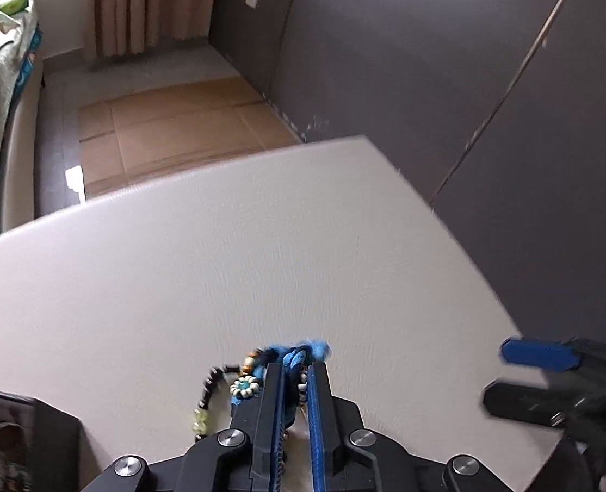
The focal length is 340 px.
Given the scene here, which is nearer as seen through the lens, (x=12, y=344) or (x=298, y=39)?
(x=12, y=344)

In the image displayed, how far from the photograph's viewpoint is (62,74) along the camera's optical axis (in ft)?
3.576

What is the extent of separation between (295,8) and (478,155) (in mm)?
727

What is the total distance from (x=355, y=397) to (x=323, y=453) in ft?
0.413

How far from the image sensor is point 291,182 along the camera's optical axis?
0.282m

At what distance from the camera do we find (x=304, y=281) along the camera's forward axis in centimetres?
22.8

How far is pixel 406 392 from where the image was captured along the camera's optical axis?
0.645ft

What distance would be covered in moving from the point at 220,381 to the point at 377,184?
223 millimetres

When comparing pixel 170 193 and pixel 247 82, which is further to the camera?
pixel 247 82

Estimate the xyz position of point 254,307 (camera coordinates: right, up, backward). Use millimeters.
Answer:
(-31, -39, -208)

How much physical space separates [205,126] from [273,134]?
220 mm

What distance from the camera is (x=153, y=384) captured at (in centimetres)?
16.4

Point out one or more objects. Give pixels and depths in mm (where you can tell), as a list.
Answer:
- small flower charm (244, 386): 130 mm
- beaded strand (209, 397)

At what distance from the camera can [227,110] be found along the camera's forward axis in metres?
1.088

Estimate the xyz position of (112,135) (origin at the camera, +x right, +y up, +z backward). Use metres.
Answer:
(-0.600, 0.371, -0.907)

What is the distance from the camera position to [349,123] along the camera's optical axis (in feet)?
2.803

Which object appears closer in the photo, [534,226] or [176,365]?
[176,365]

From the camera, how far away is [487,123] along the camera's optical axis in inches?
21.03
